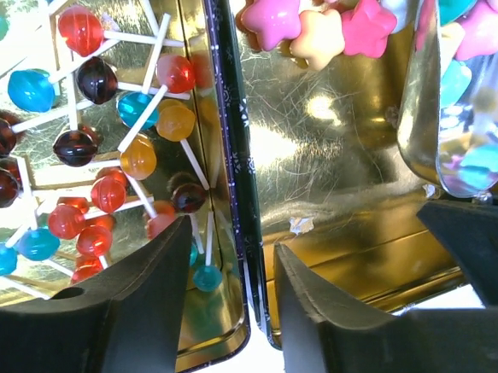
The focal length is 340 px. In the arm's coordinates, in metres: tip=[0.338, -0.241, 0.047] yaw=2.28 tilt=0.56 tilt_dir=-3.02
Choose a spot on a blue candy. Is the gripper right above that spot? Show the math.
Blue candy: pixel (31, 91)
Spot straight below the gripper: (230, 251)
Error right in the picture ~ -0.066 m
Error up in the picture ~ 0.069 m
Picture right, in the arm's axes = (cos(yaw), sin(yaw)) = (cos(2.28), sin(2.28)) = (-0.651, 0.759)
Picture up, in the arm's axes = (-sin(yaw), cos(yaw)) = (-0.759, -0.651)
Move = error right * picture right + error up * picture up = -0.066 * (-0.651, 0.759) + 0.069 * (-0.759, -0.651) = (-0.009, -0.095) m
New position = tip + move = (0.338, -0.241) + (-0.009, -0.095) = (0.329, -0.336) m
Length of the move = sqrt((-0.009)**2 + (-0.095)**2) = 0.095 m
Lined up (within 0.02 m)? 0.095 >= 0.02, so no
